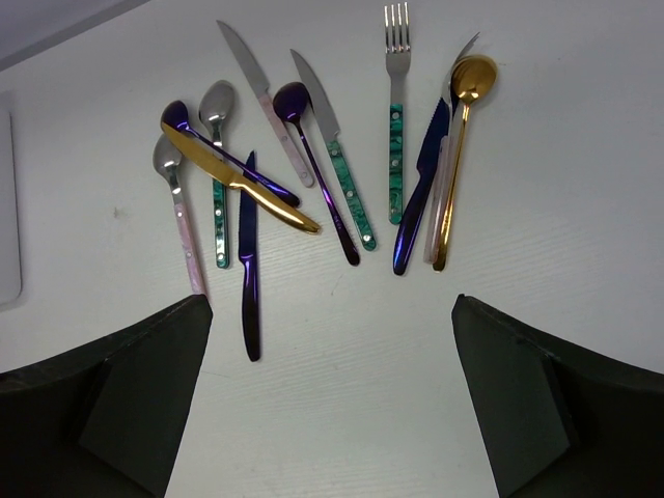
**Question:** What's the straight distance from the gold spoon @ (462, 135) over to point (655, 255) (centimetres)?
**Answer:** 18.2 centimetres

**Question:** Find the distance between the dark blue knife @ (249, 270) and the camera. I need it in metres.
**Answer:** 0.409 metres

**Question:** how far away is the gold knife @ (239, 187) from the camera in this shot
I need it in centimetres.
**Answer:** 41.9 centimetres

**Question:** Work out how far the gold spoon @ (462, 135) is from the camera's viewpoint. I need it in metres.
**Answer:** 0.368 metres

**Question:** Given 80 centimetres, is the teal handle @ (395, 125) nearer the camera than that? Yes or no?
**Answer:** yes

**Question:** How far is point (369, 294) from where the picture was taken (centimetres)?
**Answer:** 37.8 centimetres

